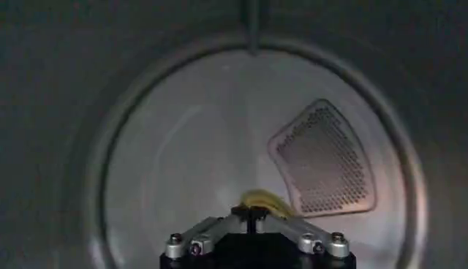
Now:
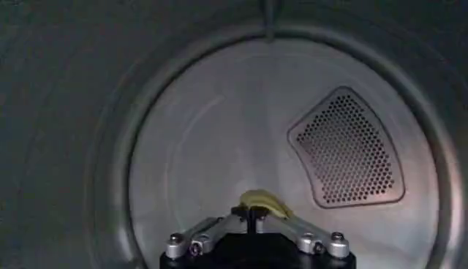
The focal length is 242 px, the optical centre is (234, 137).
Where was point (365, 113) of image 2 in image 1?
[341, 126]
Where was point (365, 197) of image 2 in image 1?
[340, 207]
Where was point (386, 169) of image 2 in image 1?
[360, 181]
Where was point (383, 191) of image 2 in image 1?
[357, 201]
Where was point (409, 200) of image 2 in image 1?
[381, 210]
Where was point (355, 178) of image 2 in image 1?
[331, 188]
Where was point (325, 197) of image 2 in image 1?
[302, 207]
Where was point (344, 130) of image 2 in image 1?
[321, 141]
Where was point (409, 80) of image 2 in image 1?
[382, 96]
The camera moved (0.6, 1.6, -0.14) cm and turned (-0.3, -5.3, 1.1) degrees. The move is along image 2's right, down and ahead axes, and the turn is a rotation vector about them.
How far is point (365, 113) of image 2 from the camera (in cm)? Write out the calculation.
Match in image 1: (341, 126)
Lens distortion: small
With the camera's turn undone = (341, 126) rotated by (0.3, 5.3, -1.1) degrees = (369, 122)
Disparity in y = 122 - 113 = 9 px, too small to triangulate
Depth ≈ 41.3 cm
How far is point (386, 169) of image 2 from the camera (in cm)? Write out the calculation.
Match in image 1: (360, 181)
Lens distortion: small
With the camera's turn undone = (360, 181) rotated by (0.3, 5.3, -1.1) degrees = (391, 179)
Disparity in y = 179 - 169 = 10 px
Pixels from centre = 179 - 137 = 42 px
Depth = (focal length · move down - pixels from centre · move ahead) / disparity = (242 · 1.6 - 42 · (-0.14)) / 10 = (387.2 - (-5.88)) / 10 = 393.08 / 10 = 39.3 cm
